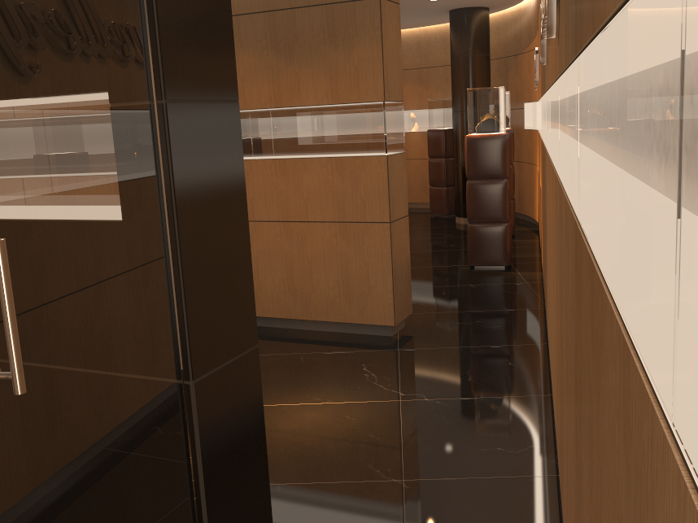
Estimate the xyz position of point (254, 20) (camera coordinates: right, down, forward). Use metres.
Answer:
(-0.75, -1.91, 5.70)

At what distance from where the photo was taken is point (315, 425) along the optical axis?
13.8ft

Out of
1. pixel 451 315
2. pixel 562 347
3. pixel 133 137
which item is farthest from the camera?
pixel 451 315

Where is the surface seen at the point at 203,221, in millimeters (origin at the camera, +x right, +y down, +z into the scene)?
(-468, -129, 2335)

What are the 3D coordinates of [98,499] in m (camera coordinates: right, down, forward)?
(-0.64, 0.60, 1.87)

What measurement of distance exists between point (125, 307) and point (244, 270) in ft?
2.07

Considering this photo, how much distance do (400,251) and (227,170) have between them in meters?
3.43

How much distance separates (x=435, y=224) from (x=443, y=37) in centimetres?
362

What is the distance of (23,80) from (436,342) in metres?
4.36

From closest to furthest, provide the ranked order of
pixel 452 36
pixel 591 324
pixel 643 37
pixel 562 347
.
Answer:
pixel 643 37 < pixel 591 324 < pixel 562 347 < pixel 452 36

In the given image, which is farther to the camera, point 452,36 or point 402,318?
point 452,36

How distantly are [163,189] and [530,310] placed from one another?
4709mm

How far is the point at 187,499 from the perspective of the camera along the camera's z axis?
2338mm

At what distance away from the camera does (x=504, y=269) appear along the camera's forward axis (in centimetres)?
800

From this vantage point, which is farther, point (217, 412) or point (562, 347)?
point (562, 347)

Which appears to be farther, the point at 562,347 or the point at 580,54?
the point at 562,347

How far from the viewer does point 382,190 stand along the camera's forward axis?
5.53m

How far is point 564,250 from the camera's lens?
2497 millimetres

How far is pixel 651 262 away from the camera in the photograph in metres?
0.72

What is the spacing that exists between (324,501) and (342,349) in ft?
7.34

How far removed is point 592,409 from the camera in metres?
1.38

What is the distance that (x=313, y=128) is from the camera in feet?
18.6

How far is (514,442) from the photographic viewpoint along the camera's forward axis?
3823mm
